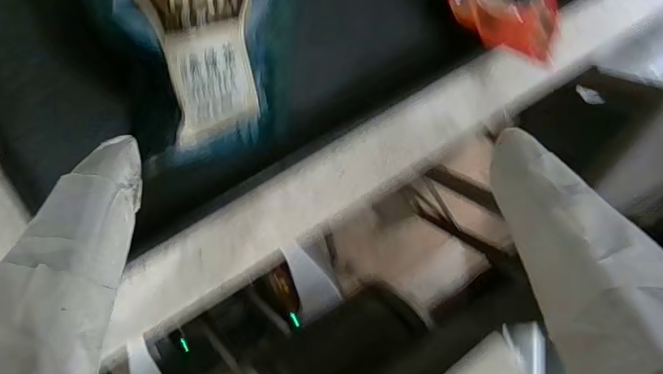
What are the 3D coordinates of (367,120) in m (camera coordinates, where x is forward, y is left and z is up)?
(0.225, -0.014, 0.028)

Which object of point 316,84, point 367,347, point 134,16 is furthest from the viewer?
point 367,347

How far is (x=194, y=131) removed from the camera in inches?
6.13

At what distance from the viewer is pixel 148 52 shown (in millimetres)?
142

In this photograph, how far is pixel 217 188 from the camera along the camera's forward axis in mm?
190

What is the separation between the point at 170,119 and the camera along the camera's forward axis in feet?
0.502

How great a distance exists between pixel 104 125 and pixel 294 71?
0.230 feet

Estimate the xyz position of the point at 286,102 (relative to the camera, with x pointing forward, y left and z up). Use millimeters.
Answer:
(192, 17, 31)

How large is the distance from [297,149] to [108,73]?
0.258 feet

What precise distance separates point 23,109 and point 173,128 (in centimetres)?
4.4

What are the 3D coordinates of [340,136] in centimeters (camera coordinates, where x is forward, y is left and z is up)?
(22.1, -0.3, 2.1)

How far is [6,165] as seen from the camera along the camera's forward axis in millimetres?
144

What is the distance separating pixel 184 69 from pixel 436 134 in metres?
0.143

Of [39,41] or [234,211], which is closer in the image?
[39,41]

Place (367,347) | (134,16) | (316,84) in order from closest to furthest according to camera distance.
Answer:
(134,16) → (316,84) → (367,347)

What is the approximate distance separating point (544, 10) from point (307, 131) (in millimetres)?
113

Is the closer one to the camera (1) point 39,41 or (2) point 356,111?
(1) point 39,41

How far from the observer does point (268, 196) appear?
0.699ft

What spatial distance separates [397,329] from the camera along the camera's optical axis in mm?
494

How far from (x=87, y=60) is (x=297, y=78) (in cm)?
7.4

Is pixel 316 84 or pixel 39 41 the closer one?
pixel 39 41

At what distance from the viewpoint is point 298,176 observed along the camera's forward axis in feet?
0.711

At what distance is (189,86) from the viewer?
0.150 metres
